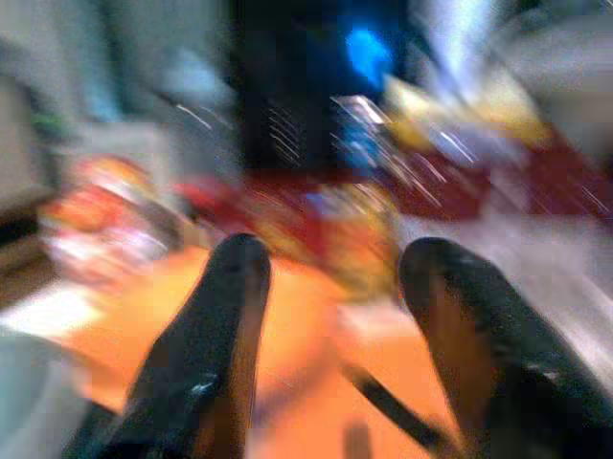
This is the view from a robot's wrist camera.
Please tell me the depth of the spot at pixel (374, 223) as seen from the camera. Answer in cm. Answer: Roughly 35.2 cm
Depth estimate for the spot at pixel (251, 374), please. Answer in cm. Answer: Roughly 7.0 cm
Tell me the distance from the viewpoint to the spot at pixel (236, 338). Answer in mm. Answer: Roughly 63 mm
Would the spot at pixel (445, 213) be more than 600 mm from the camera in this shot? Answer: Nope
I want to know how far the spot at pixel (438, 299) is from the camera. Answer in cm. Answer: Roughly 8.2 cm
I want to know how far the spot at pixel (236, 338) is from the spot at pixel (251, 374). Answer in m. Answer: Roughly 0.012 m
